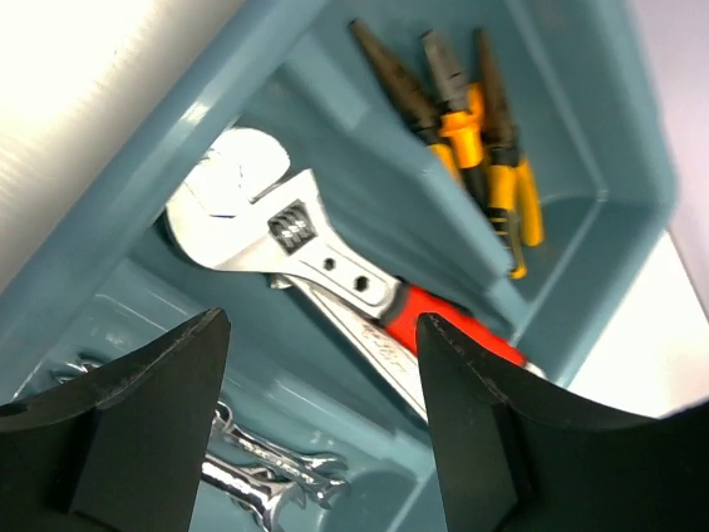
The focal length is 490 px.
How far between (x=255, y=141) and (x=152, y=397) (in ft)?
0.500

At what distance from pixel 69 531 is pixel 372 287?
0.190m

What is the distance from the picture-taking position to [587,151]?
32.5 cm

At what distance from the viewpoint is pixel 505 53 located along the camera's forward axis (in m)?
0.283

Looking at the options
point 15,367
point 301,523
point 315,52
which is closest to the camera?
point 15,367

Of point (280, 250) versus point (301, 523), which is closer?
point (280, 250)

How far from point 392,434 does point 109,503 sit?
0.763 feet

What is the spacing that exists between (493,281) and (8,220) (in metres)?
0.245

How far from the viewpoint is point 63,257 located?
13.4cm

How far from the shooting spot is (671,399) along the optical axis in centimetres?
70.3

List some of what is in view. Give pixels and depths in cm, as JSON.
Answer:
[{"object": "adjustable wrench", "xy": [309, 251], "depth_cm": 23.1}]

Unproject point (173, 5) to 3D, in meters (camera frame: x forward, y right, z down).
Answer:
(0.214, -0.080, -0.116)

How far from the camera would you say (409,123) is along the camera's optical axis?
287 millimetres

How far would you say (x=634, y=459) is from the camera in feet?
0.153

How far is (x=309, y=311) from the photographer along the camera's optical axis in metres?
0.280

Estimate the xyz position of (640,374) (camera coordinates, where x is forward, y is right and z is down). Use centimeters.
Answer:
(61.7, 35.7, 13.6)

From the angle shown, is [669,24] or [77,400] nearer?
[77,400]

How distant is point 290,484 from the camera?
0.312 m
